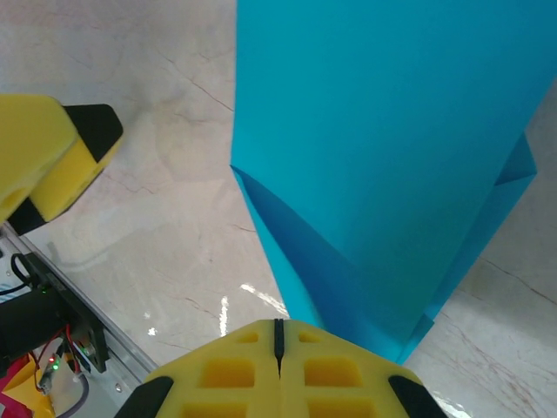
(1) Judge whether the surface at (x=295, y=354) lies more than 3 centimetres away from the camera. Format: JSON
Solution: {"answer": true}
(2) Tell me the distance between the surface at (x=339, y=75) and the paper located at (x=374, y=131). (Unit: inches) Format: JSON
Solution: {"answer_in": 0.8}
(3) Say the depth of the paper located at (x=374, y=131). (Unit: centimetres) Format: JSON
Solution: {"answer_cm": 9.8}
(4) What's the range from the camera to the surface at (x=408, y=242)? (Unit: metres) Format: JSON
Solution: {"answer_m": 0.100}
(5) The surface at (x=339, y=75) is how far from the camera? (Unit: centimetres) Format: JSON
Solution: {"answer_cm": 10.0}
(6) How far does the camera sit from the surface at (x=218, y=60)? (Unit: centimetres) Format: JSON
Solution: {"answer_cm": 13.2}
